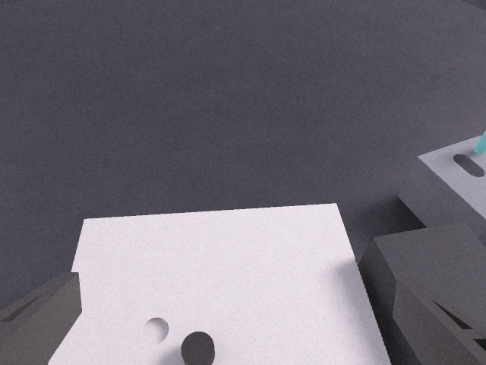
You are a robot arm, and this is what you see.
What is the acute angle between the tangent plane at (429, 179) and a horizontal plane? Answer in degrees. 90 degrees
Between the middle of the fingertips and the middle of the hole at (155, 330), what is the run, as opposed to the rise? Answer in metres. 0.055 m
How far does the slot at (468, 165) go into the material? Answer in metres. 0.009 m
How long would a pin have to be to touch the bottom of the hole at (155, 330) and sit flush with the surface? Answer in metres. 0.003 m
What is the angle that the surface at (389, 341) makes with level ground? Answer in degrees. 90 degrees
